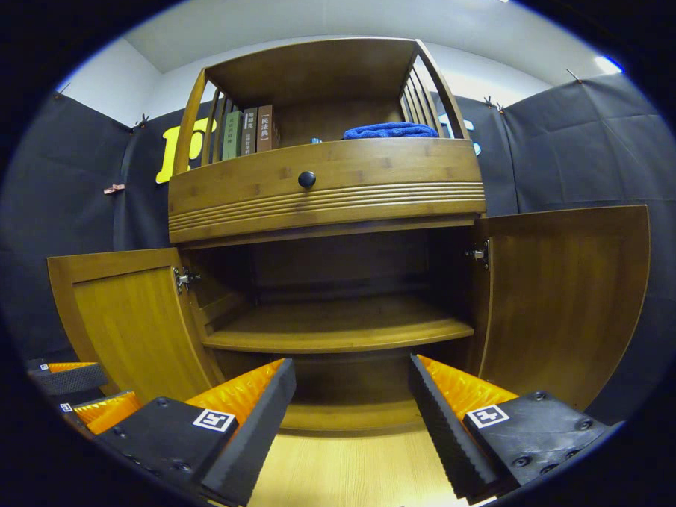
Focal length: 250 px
> Estimate how far from the lens pixel 406,269 is. In centimetres, please.
74.8
> Give me the range from the camera to pixel 186,195. In centimetres, please.
34.1
> What's the depth of pixel 334,122 in this frame, in centimetres?
70.1
> Pixel 388,258 — depth, in centimetres?
74.7
> From where the camera sits, does pixel 387,366 lie nearer than pixel 294,337? Return a boolean.
false
